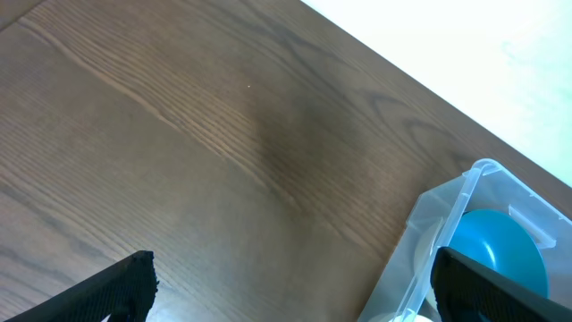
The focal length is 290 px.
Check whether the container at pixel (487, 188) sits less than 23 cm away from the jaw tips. No
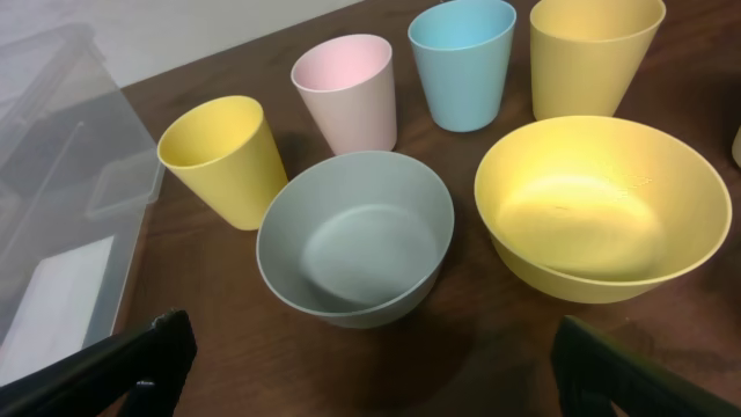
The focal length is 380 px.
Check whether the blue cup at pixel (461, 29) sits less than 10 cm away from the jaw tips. No
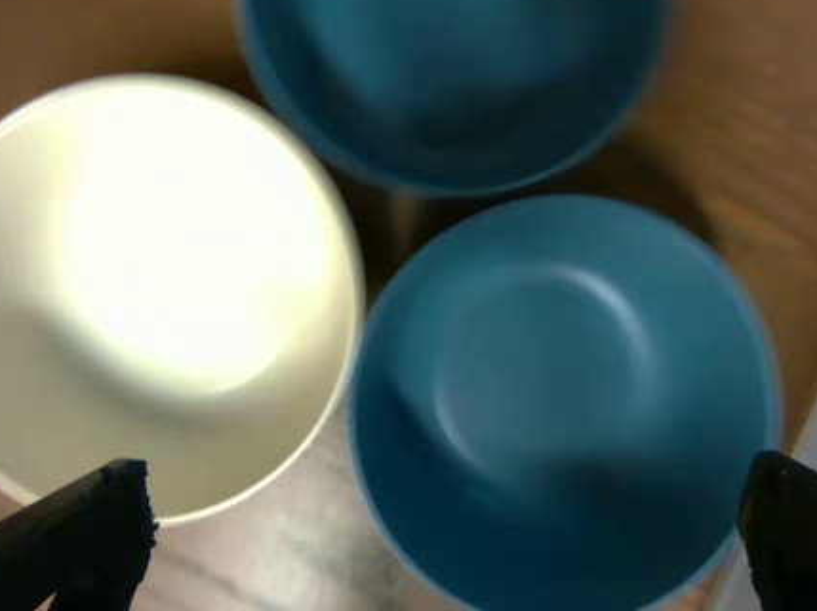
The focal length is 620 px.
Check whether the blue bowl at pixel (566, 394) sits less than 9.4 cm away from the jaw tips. No
